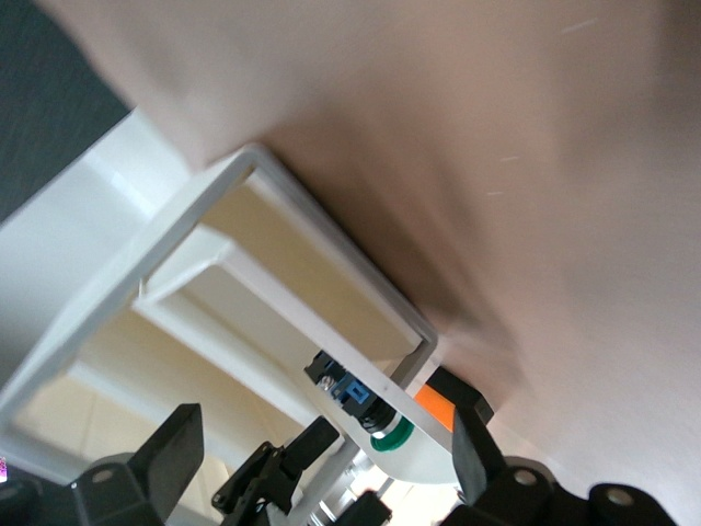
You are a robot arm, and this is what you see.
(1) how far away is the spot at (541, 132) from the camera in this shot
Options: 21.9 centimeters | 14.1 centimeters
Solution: 14.1 centimeters
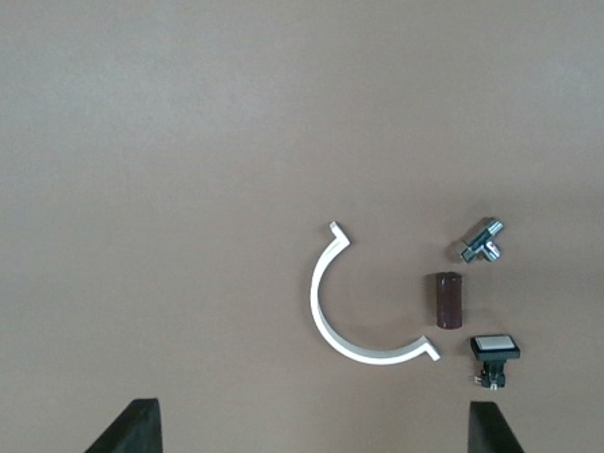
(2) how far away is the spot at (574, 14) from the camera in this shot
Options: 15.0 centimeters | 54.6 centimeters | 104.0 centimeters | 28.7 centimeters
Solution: 54.6 centimeters
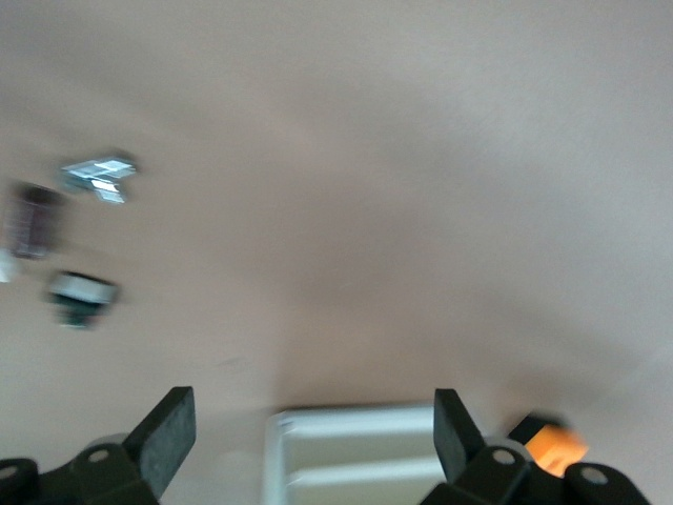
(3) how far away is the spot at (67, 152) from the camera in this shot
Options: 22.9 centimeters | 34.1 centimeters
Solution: 34.1 centimeters
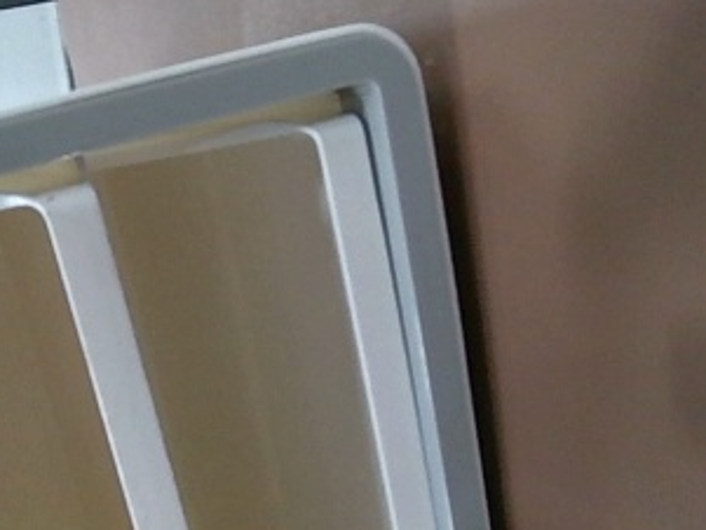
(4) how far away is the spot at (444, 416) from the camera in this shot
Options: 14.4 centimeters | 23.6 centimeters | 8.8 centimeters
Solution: 23.6 centimeters
